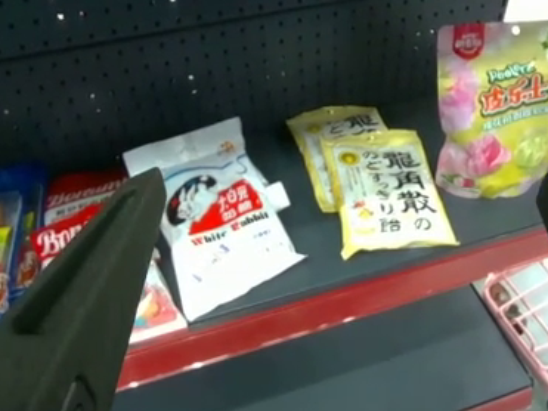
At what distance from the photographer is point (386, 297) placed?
523mm

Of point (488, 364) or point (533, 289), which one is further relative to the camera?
point (533, 289)

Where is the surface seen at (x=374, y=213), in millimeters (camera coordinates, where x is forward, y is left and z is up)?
(539, -113, -10)

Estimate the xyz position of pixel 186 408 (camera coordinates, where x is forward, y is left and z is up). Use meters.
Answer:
(0.819, 0.143, -0.339)

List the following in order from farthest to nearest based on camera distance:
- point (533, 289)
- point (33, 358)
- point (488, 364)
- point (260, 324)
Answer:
point (533, 289), point (488, 364), point (260, 324), point (33, 358)

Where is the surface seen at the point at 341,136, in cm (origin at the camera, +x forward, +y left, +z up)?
(63.5, -9.0, 9.0)

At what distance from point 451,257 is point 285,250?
18.5 cm

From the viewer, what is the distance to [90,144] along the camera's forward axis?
2.127 ft

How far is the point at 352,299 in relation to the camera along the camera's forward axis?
51.4 centimetres

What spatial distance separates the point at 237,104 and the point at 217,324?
0.307 meters

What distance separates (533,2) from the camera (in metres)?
0.688

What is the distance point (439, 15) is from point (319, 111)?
0.209m

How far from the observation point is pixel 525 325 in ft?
2.946

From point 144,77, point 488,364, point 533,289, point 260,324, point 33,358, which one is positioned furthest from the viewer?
point 533,289

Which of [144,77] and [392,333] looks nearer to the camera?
[144,77]

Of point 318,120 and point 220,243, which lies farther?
point 318,120

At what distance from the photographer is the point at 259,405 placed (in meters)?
0.814

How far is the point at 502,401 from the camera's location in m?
0.792

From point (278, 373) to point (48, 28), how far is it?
622 millimetres

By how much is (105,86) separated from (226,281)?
28.5cm

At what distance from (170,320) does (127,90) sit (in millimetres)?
292

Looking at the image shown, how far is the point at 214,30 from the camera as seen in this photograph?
0.588m

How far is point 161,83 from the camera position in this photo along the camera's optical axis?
2.022 feet
